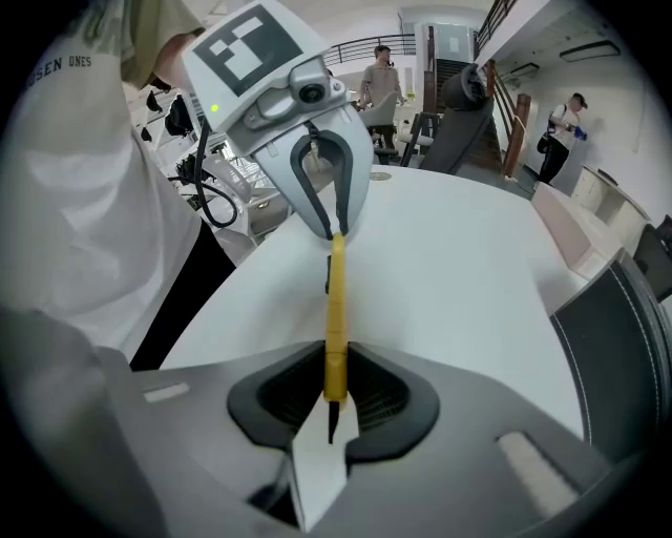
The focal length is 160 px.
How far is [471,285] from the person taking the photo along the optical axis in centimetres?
13.5

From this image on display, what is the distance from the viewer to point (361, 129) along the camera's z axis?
4.21 inches

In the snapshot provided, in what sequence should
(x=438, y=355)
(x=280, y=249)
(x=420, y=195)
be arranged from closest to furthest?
(x=438, y=355) < (x=280, y=249) < (x=420, y=195)

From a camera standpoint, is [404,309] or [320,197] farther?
[320,197]

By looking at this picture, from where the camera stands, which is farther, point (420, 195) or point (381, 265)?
point (420, 195)

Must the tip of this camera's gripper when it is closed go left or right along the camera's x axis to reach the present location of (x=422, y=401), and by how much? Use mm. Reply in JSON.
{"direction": "right", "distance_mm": 36}

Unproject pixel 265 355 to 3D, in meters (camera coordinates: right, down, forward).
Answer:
(-0.041, 0.050, 0.074)

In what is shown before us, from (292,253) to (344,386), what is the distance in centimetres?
14.9

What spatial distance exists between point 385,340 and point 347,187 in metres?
0.13

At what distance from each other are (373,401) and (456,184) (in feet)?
1.31

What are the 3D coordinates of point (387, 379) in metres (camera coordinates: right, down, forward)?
(0.022, 0.054, 0.062)

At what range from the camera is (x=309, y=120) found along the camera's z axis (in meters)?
0.10

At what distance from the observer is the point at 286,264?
178 millimetres

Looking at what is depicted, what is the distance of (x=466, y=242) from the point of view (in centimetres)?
17.3

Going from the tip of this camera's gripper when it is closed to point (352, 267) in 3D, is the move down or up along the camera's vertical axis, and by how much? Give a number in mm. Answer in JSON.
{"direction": "up", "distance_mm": 50}

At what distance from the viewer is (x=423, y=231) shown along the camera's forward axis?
19.2cm

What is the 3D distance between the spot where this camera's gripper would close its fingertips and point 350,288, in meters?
0.06

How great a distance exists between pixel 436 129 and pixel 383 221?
44.67 inches

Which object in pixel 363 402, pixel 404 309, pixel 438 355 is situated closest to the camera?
pixel 363 402

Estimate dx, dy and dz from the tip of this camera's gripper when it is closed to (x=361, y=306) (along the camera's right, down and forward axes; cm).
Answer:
(2.6, -1.5, 3.2)

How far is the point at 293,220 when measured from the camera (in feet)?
0.77

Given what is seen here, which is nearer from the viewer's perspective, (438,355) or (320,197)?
(438,355)

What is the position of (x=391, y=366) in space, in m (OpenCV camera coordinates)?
(0.025, 0.051, 0.069)

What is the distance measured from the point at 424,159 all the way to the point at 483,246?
834mm

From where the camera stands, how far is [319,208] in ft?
0.45

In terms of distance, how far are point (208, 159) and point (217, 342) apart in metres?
1.19

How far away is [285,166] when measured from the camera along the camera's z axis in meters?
0.11
